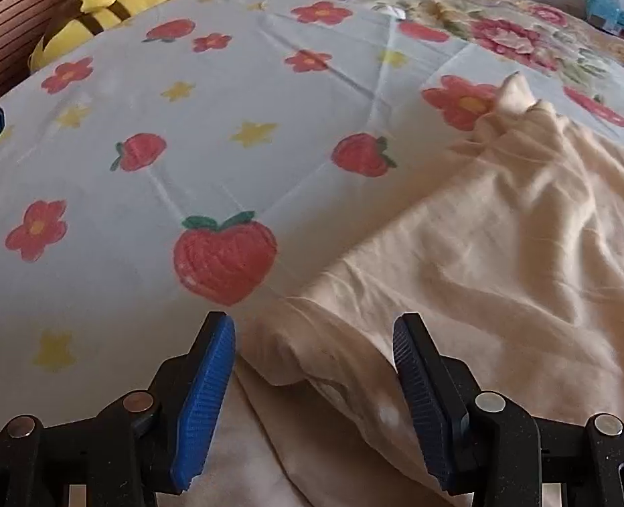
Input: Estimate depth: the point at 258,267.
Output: 19.6cm
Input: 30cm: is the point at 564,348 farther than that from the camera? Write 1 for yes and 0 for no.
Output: 0
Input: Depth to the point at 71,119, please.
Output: 26.9cm
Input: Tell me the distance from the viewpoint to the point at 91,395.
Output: 15.8cm
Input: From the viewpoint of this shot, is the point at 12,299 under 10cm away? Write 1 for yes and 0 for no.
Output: 0
